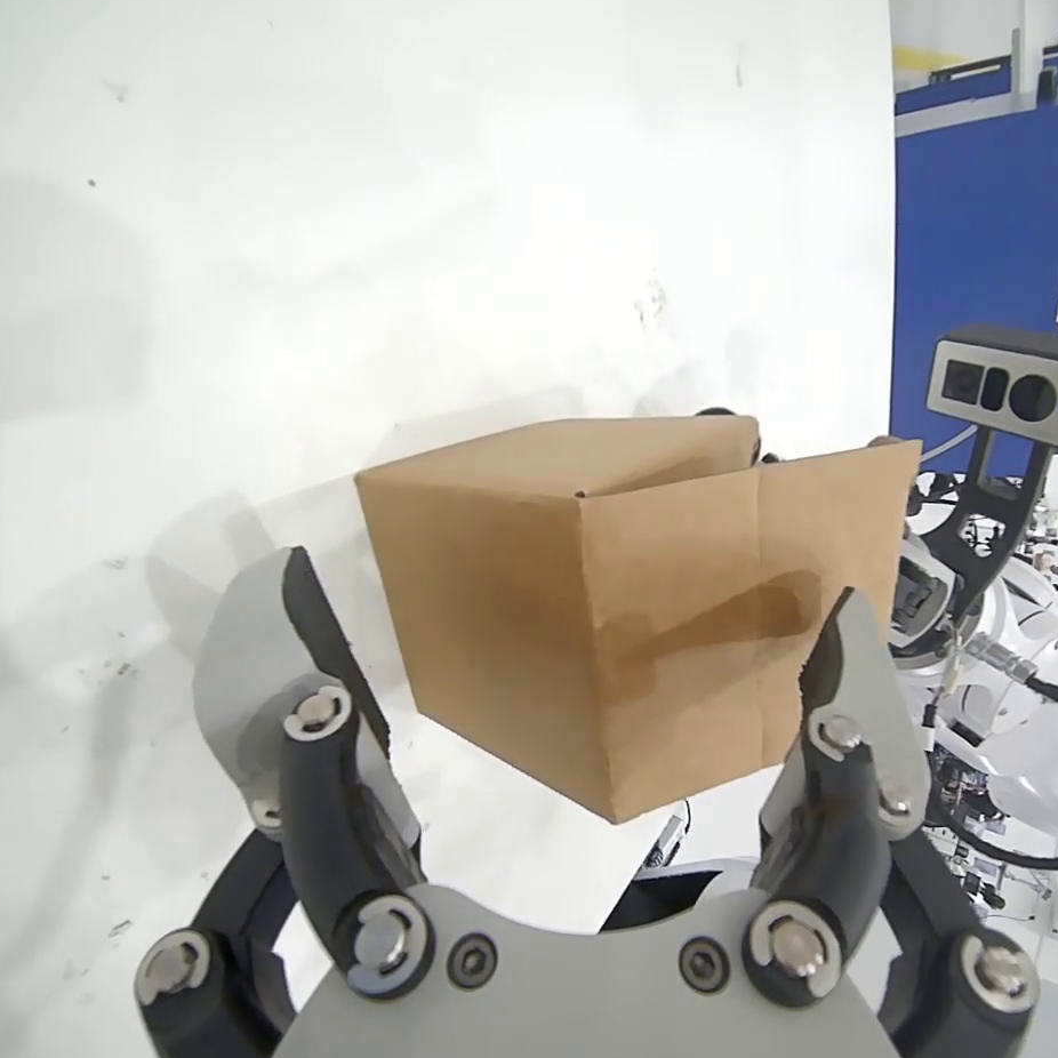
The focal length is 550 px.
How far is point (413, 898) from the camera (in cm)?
6.3
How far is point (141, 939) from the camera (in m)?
0.124
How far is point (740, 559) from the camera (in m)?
0.120
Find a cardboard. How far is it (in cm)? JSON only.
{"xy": [610, 603], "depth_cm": 10.7}
